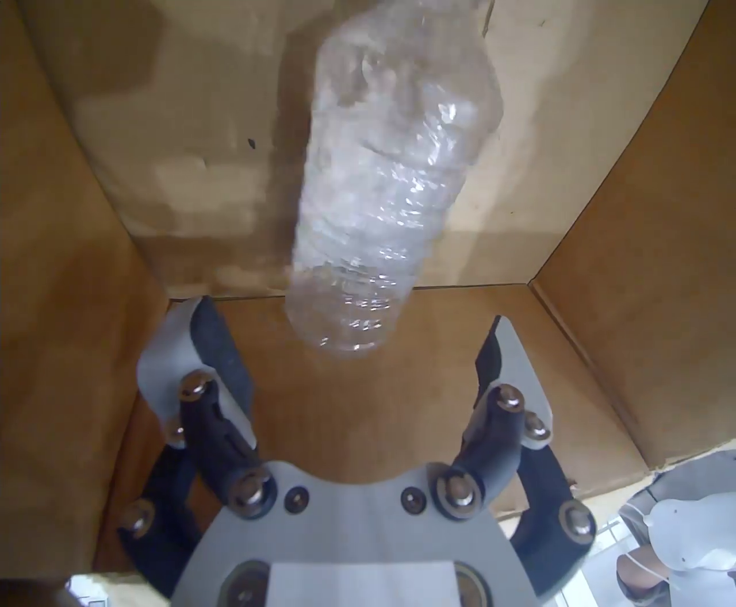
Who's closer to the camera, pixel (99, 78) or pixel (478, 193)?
pixel (99, 78)
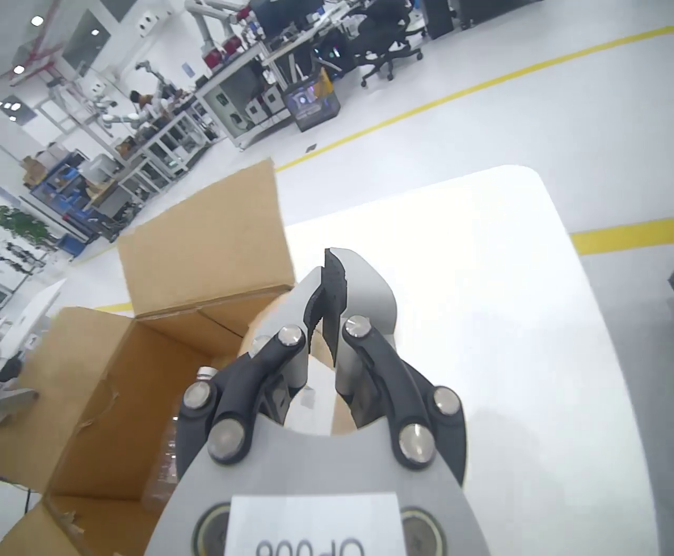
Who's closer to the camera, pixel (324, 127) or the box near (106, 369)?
the box near (106, 369)
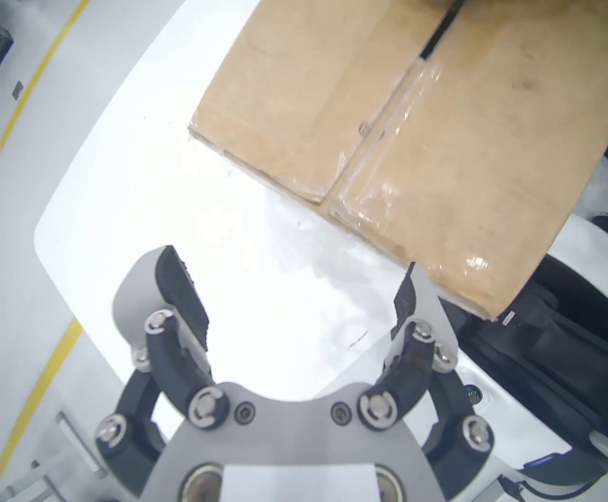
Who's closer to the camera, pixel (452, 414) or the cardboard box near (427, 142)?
pixel (452, 414)
